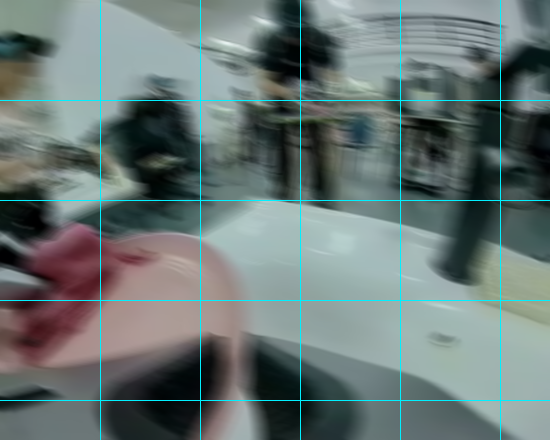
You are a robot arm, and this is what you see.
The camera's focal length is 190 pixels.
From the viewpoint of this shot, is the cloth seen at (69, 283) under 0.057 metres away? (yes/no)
No
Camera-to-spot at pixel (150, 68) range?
2.24 metres
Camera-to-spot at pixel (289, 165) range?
1.43 metres
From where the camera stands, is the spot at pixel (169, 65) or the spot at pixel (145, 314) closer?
The spot at pixel (145, 314)
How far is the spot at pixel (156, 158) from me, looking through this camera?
1.65 metres
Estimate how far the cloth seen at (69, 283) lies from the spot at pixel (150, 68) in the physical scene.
3.66 metres
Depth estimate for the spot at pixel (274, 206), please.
0.33 metres
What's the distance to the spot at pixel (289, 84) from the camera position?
1.12 metres
